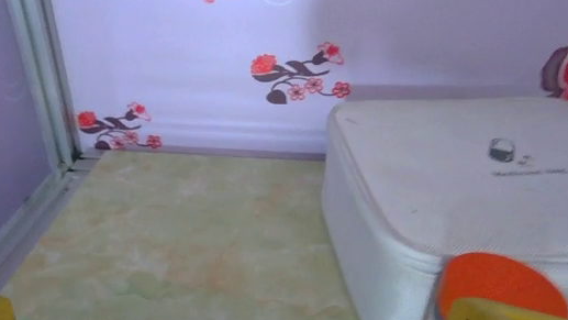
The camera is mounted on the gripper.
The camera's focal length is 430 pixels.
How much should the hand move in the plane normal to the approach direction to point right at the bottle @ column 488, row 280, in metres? Move the gripper 0.123 m right and 0.078 m down.
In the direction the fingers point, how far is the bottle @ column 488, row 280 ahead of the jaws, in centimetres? 8.3 cm more.
